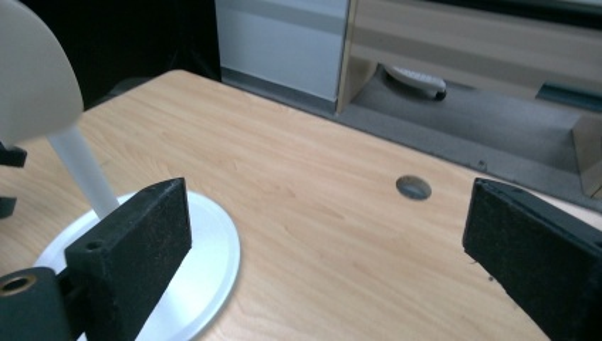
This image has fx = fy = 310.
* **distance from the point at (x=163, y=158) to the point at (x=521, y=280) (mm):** 463
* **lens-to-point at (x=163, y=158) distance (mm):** 457
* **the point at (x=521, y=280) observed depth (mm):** 74
